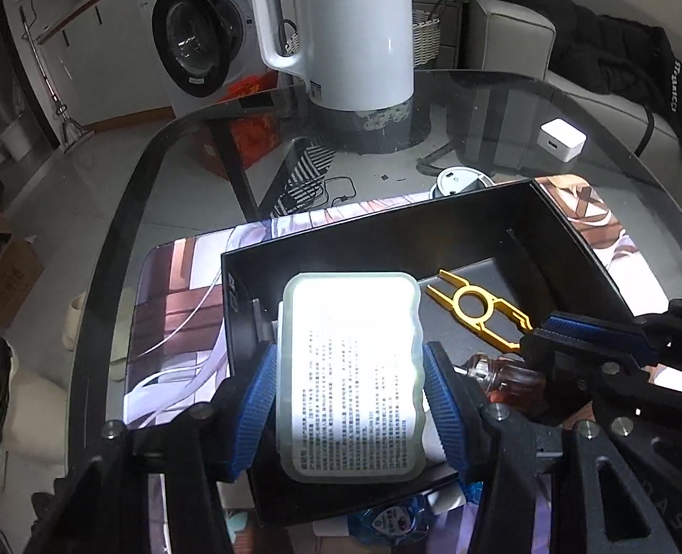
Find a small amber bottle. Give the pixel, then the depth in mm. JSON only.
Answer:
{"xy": [505, 378], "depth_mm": 132}

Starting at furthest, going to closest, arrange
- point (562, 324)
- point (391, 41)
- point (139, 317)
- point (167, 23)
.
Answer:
point (167, 23)
point (391, 41)
point (139, 317)
point (562, 324)

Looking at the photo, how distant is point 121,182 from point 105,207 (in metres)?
0.15

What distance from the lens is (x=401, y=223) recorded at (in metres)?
0.15

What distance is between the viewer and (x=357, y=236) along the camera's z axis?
153 mm

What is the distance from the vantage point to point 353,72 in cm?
31.4

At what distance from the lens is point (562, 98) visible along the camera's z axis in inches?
14.77

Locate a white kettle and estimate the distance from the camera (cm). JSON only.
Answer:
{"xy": [348, 22], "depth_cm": 26.4}

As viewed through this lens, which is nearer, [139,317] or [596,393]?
[596,393]

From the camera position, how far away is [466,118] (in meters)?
0.33

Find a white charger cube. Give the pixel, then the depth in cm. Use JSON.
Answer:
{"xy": [560, 140], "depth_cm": 26.5}

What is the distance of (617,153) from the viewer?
0.29 meters

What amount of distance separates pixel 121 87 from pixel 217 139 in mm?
1585

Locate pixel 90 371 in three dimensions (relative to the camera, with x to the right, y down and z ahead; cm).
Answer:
(-19.8, 7.7, 18.9)

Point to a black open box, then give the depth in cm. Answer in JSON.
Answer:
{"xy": [552, 226], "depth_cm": 14.4}

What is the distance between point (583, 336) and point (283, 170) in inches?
11.01

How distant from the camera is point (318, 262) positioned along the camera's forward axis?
0.16m

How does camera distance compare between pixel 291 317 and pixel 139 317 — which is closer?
pixel 291 317

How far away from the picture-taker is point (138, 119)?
1383 mm

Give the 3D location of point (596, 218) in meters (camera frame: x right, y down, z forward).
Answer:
(0.235, -0.052, 0.224)

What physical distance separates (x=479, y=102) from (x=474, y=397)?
0.41 metres

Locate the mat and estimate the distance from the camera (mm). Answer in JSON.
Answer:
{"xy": [170, 336], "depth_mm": 199}
